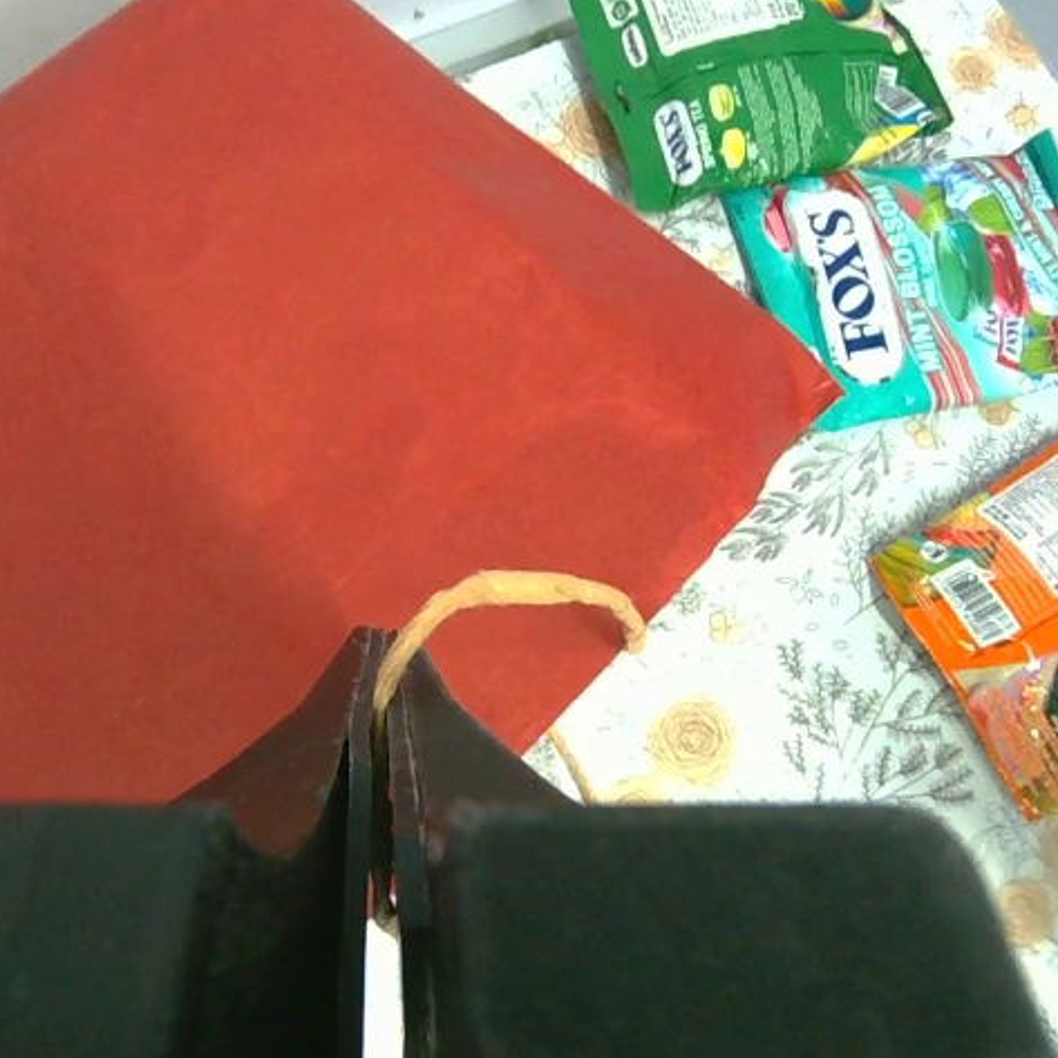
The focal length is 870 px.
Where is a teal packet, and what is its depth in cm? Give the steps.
Position in the image: (945, 285)
Edge pixels: (903, 166), (949, 408)
Apparent size = sqrt((949 - 903)^2 + (408 - 166)^2) = 246 px
Actual size: about 12.5 cm
Distance = focal length * actual size / apparent size = 870 * 12.5 / 246 = 44.2 cm
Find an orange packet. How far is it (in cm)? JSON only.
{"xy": [1000, 587], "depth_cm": 37.1}
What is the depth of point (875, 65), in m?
0.436
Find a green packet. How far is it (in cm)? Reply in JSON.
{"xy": [745, 86], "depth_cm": 41.8}
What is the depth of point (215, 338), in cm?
24.3
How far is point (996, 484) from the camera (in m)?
0.400
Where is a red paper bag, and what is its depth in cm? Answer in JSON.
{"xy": [233, 343], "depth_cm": 24.2}
